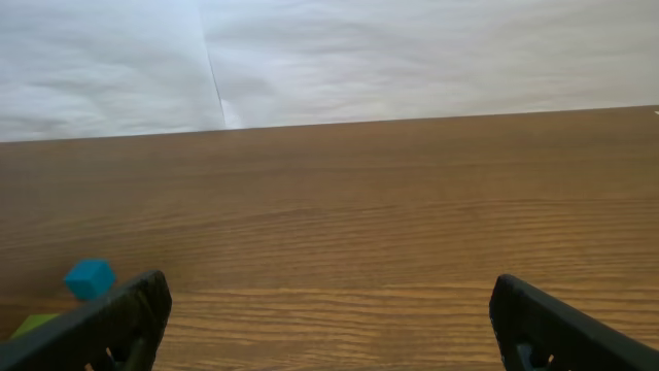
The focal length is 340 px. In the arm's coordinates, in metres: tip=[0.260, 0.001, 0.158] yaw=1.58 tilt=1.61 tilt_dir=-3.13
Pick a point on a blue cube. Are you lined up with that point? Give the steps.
Blue cube: pixel (90, 278)
Where the gripper would land, going straight down: below the picture
Gap right in the picture ~ -0.244 m
Gap up in the picture ~ 0.134 m
Picture right, in the arm's axes = (cos(yaw), sin(yaw)) = (cos(1.58), sin(1.58)) = (-0.009, 1.000)
Picture up, in the arm's axes = (-sin(yaw), cos(yaw)) = (-1.000, -0.009)
Move = gap right * picture right + gap up * picture up = -0.244 * (-0.009, 1.000) + 0.134 * (-1.000, -0.009) = (-0.132, -0.245) m
Target = tip + move = (0.260, 0.001) + (-0.132, -0.245) = (0.128, -0.244) m
Distance to move = sqrt((-0.132)**2 + (-0.245)**2) = 0.278 m
Lined up (within 0.02 m)? 0.278 >= 0.02, so no
